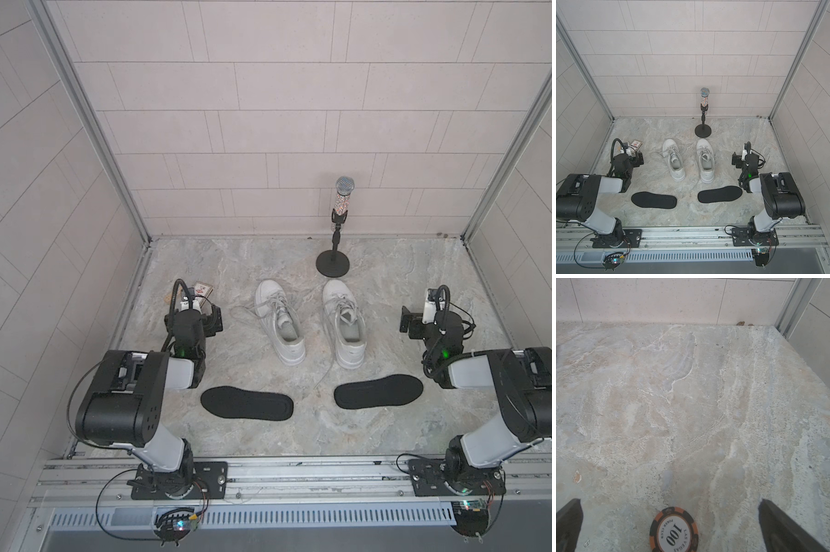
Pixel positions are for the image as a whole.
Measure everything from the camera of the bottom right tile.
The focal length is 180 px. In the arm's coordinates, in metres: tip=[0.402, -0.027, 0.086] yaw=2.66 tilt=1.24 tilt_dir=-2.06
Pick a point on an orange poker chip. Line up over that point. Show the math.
Orange poker chip: at (673, 531)
Spot straight below the gripper: (667, 538)
Gap right in the picture ≈ 0.006 m
Gap up in the picture ≈ 0.004 m
Picture right, in the arm's axes = (cos(yaw), sin(yaw)) = (cos(2.66), sin(2.66)) = (-0.886, 0.463)
Picture up, in the arm's axes = (-sin(yaw), cos(yaw)) = (-0.463, -0.886)
Move = gap right × picture right + gap up × picture up = 0.006 × (-0.886, 0.463) + 0.004 × (-0.463, -0.886) = (-0.007, -0.001) m
Target = tip + move = (0.402, -0.027) + (-0.007, -0.001) = (0.395, -0.028) m
Distance to move = √((-0.007)² + (-0.001)²) = 0.007 m
Lined up already (within 0.02 m)? 0.007 < 0.02, so yes
